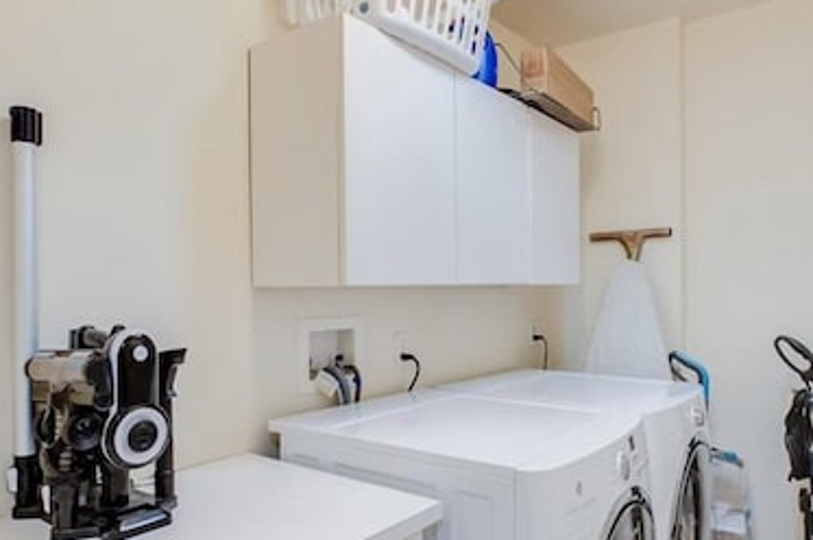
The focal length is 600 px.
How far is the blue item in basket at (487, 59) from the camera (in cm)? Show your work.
Opposite edges: (491, 33), (479, 81)
True span ~ 15.4 cm
Apparent span = sqrt((491 - 479)**2 + (81 - 33)**2) = 49 px
Distance = focal length * true span / apparent span = 600 * 15.4 / 49 = 188.6 cm
